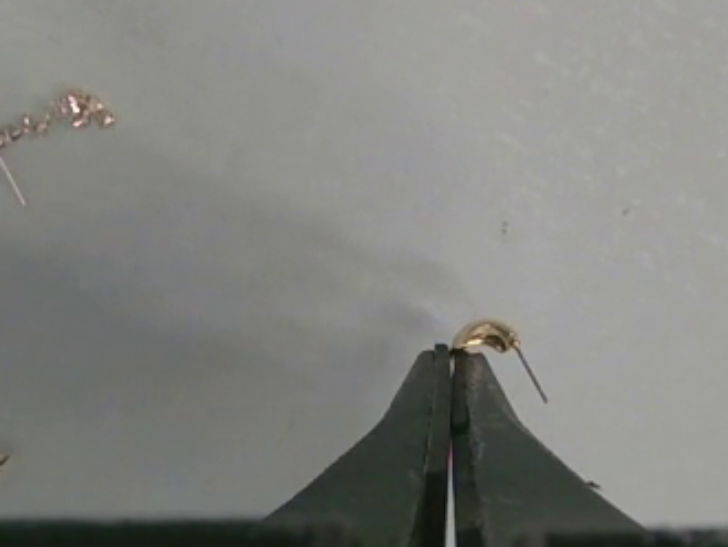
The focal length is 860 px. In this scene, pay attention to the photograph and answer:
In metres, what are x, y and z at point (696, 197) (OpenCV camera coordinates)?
(0.068, -0.016, 0.170)

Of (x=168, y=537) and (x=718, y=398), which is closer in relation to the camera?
(x=168, y=537)

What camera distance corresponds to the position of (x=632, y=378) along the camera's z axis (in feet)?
0.587

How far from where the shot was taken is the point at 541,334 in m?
0.176

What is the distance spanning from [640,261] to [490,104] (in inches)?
1.77

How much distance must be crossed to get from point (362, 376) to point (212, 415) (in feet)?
0.103

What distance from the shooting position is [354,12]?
0.162m

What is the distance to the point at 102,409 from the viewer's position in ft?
0.589

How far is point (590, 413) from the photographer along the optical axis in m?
0.181

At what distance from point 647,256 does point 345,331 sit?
0.064m

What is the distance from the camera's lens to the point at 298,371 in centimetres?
17.8

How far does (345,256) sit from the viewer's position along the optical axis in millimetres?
173

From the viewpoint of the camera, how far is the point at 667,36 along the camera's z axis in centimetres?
16.3

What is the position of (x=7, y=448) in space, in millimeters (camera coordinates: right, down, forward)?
(-71, 35, 181)

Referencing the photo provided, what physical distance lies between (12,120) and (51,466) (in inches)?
2.73

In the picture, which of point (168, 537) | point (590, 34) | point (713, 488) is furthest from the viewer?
point (713, 488)

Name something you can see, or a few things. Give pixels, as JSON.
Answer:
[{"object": "small gold stud earring", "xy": [490, 336]}]
